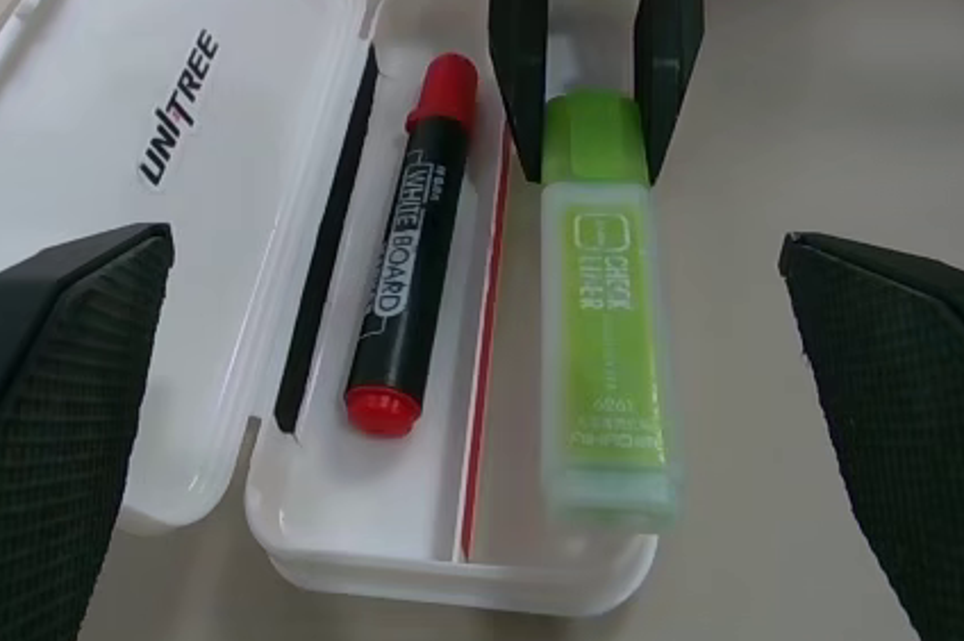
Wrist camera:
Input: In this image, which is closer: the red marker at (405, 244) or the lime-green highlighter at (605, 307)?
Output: When the red marker at (405, 244) and the lime-green highlighter at (605, 307) are compared by distance to the camera, the closer is the lime-green highlighter.
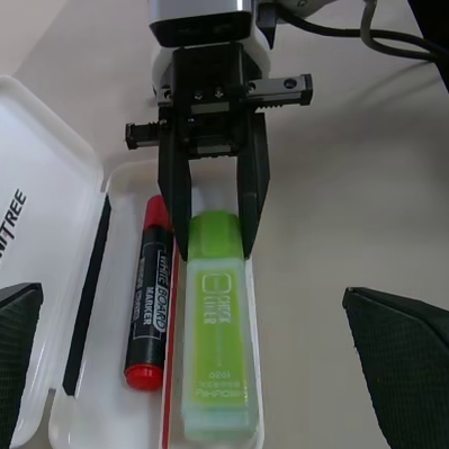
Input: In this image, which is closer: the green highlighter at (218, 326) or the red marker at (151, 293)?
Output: When the green highlighter at (218, 326) and the red marker at (151, 293) are compared by distance to the camera, the closer is the green highlighter.
